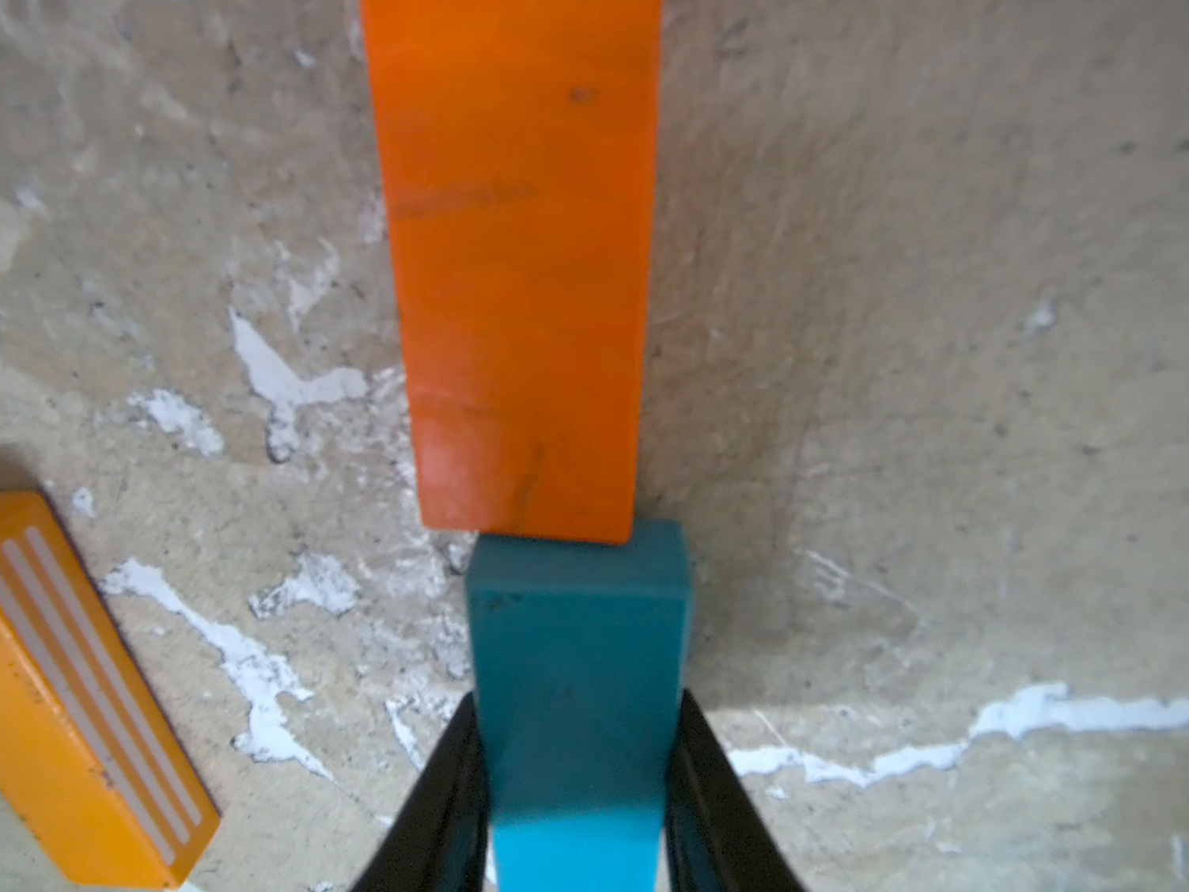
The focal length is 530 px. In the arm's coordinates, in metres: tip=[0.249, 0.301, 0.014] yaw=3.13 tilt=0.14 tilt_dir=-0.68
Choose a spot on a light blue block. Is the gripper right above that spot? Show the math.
Light blue block: pixel (577, 642)
Going straight down, the gripper lands at: (575, 719)
Error right in the picture ≈ 0.002 m
Error up in the picture ≈ 0.030 m
Picture right, in the arm's axes = (cos(yaw), sin(yaw)) = (cos(3.13), sin(3.13)) = (-1.000, 0.012)
Picture up, in the arm's axes = (-sin(yaw), cos(yaw)) = (-0.012, -1.000)
Move = error right · picture right + error up · picture up = 0.002 · (-1.000, 0.012) + 0.030 · (-0.012, -1.000) = (-0.002, -0.030) m
Target = tip + move = (0.249, 0.301) + (-0.002, -0.030) = (0.247, 0.271) m
Distance to move = √((-0.002)² + (-0.030)²) = 0.030 m
Lined up (within 0.02 m)? 0.030 ≥ 0.02, so no
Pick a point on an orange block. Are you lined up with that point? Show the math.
Orange block: pixel (516, 229)
Going straight down, the gripper lands at: (575, 719)
Error right in the picture ≈ -0.006 m
Error up in the picture ≈ 0.079 m
Picture right, in the arm's axes = (cos(yaw), sin(yaw)) = (cos(3.13), sin(3.13)) = (-1.000, 0.012)
Picture up, in the arm's axes = (-sin(yaw), cos(yaw)) = (-0.012, -1.000)
Move = error right · picture right + error up · picture up = -0.006 · (-1.000, 0.012) + 0.079 · (-0.012, -1.000) = (0.005, -0.079) m
Target = tip + move = (0.249, 0.301) + (0.005, -0.079) = (0.254, 0.222) m
Distance to move = √(0.005² + (-0.079)²) = 0.079 m
Lined up (within 0.02 m)? 0.079 ≥ 0.02, so no
